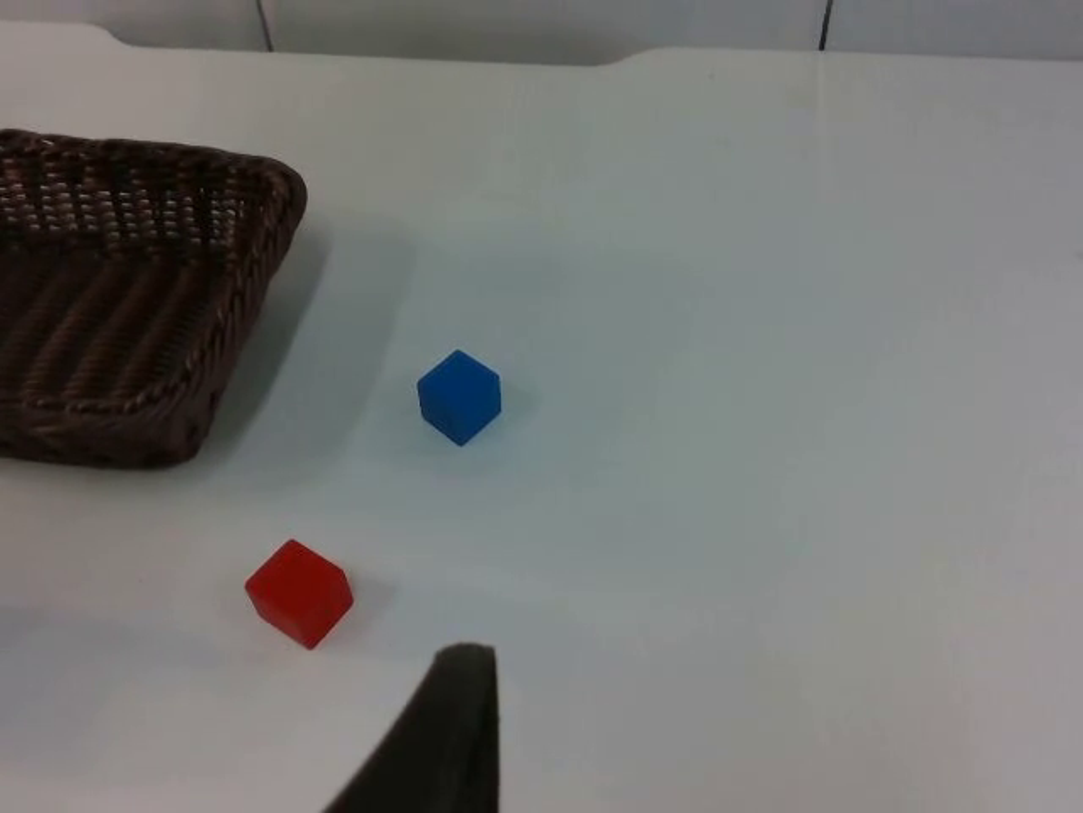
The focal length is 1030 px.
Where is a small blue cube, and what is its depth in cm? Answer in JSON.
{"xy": [459, 398], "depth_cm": 49.1}
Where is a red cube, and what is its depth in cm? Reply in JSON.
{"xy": [300, 593], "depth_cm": 42.3}
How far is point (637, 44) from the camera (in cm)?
75.3
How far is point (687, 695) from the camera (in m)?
0.420
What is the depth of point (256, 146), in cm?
67.6
